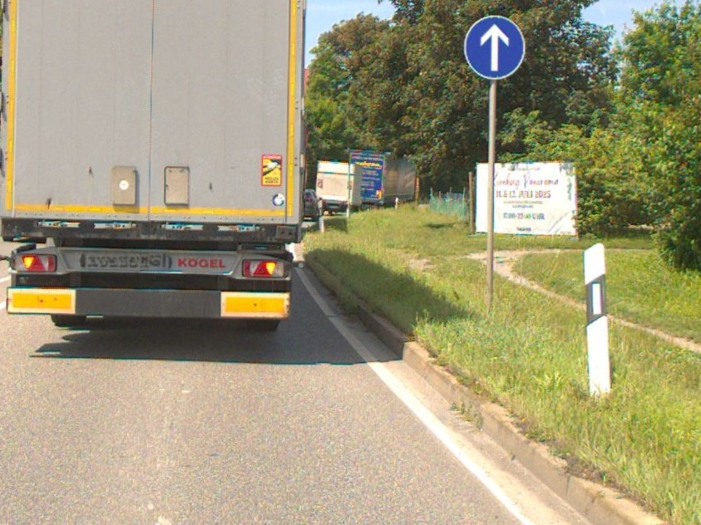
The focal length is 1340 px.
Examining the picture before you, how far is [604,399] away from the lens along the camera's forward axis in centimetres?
830

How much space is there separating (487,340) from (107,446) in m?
4.10

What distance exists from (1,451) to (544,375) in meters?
3.64

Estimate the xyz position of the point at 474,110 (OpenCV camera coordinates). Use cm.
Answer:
(350, -412, 3855)

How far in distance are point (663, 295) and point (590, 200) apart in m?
13.9

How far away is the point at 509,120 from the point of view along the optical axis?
127 feet

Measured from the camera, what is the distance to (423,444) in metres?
8.16

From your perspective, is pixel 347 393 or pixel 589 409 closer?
pixel 589 409

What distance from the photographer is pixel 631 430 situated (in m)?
7.43

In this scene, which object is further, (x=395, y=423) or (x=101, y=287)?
(x=101, y=287)

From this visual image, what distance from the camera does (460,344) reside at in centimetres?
1095

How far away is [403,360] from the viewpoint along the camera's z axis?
11738 mm

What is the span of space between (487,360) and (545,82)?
2962 cm

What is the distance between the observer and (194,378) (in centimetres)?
1036

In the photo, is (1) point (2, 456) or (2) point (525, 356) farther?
(2) point (525, 356)

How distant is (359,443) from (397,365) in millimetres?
3512

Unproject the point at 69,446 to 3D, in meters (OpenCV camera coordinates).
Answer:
(-1.61, 1.01, 7.64)

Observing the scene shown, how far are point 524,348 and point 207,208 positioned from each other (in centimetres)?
276

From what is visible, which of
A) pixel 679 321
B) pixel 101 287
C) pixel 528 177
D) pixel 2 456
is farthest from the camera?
pixel 528 177

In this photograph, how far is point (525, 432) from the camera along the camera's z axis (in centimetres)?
782

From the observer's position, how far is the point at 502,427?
8244 mm

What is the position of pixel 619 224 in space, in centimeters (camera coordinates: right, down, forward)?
(662, -93, 3435)

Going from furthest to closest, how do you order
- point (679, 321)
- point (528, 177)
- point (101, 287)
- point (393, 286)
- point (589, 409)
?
point (528, 177)
point (679, 321)
point (393, 286)
point (101, 287)
point (589, 409)
